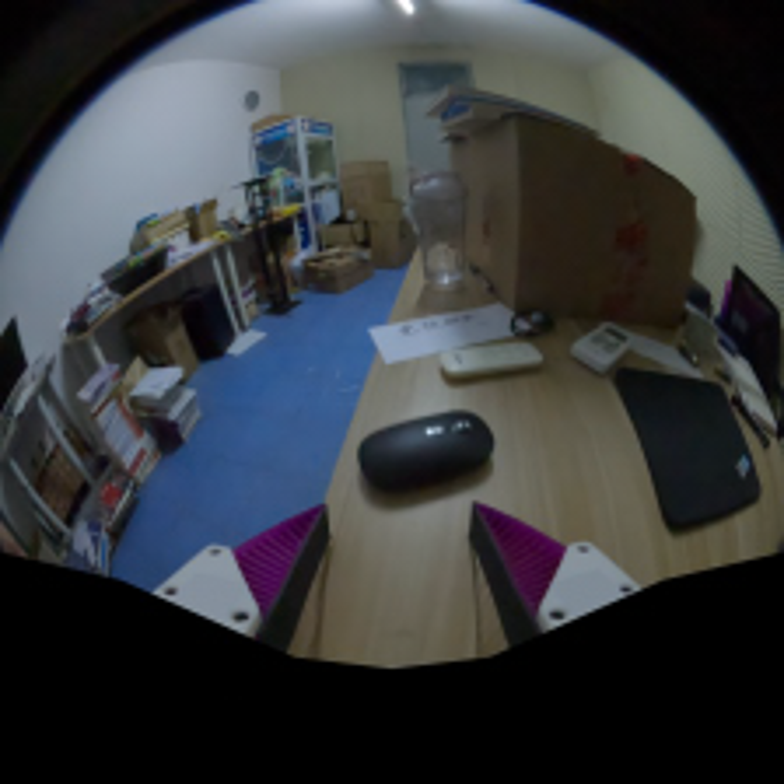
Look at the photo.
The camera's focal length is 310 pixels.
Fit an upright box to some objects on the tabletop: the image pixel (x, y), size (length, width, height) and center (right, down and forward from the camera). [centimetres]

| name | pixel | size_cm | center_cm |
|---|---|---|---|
| black computer mouse | [421, 453] | [9.7, 4.2, 3.0] | [2.6, 4.6, 22.3] |

